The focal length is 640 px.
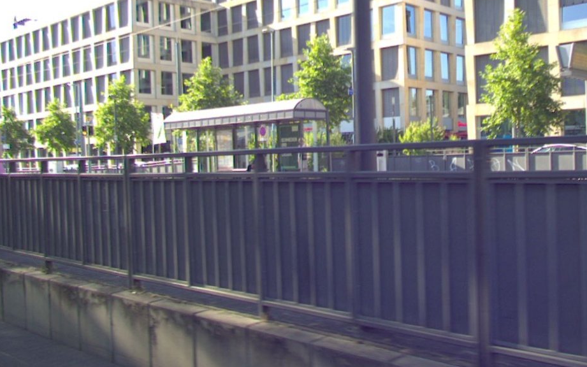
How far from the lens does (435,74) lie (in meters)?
60.0

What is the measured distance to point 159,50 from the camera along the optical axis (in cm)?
7078

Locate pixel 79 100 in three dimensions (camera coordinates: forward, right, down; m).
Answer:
(64.62, -20.78, -7.89)

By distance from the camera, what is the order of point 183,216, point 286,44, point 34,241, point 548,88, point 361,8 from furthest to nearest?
1. point 286,44
2. point 548,88
3. point 34,241
4. point 183,216
5. point 361,8

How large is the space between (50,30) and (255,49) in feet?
93.9

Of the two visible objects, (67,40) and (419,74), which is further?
(67,40)

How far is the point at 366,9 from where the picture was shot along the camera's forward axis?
10.3ft

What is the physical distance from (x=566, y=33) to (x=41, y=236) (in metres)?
34.8

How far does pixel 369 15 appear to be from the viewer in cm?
316

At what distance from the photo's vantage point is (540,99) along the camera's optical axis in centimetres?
2992

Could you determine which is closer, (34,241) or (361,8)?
(361,8)

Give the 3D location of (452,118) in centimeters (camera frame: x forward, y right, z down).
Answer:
(6213, 1593, -633)

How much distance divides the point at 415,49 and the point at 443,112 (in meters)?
7.69

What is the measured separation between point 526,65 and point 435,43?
31.9m

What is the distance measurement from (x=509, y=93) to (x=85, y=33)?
196ft

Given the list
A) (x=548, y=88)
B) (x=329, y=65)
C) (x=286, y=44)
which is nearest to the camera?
(x=548, y=88)

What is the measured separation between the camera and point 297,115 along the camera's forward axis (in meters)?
22.7

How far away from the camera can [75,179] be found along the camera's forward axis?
5.12 m

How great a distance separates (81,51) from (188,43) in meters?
13.2

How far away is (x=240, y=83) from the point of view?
240ft

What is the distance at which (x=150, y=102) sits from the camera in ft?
230

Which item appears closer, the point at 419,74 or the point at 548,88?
the point at 548,88

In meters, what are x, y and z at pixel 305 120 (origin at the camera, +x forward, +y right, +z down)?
(23.00, 0.47, -2.20)
